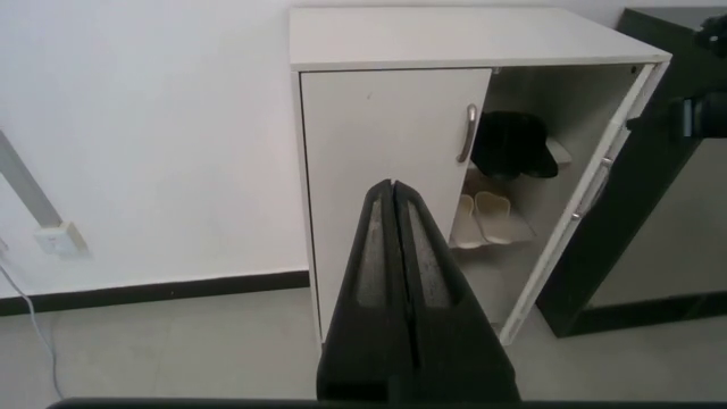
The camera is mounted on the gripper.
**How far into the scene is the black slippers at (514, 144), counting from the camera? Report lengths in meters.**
about 0.664 meters

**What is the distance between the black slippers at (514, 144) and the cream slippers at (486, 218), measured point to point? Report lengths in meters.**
about 0.216 meters

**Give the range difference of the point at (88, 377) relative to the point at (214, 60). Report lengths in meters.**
about 0.229 meters

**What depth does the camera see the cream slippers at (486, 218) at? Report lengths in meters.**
about 0.830 meters

